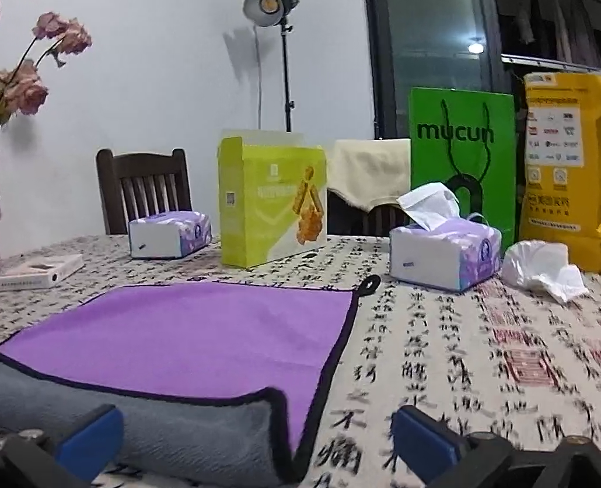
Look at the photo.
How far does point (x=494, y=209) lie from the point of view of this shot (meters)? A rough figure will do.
0.64 m

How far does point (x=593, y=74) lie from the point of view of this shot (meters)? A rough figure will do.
0.51 m

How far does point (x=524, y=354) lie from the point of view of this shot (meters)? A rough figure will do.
0.29 m

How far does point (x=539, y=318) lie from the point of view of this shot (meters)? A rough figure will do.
0.37 m

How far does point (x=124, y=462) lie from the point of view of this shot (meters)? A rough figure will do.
0.17 m

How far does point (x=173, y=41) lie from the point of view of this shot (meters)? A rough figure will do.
1.44 m

